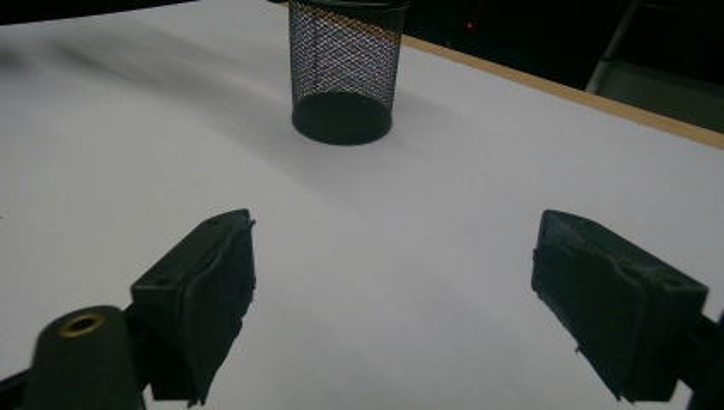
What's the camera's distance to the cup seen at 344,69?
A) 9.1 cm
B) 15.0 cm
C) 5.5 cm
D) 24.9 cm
D
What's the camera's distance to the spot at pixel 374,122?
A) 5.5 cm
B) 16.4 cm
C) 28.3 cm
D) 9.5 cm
C
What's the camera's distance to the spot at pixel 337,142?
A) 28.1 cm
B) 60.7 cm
A
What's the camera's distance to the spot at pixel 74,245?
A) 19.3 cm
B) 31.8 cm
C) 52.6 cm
A
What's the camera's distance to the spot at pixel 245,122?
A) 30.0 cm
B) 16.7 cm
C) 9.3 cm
A
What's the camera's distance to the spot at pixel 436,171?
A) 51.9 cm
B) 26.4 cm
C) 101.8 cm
B
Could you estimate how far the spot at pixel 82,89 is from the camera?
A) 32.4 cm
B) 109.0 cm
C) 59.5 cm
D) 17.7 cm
A
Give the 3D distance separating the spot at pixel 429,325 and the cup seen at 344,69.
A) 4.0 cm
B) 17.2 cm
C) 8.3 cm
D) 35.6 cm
B
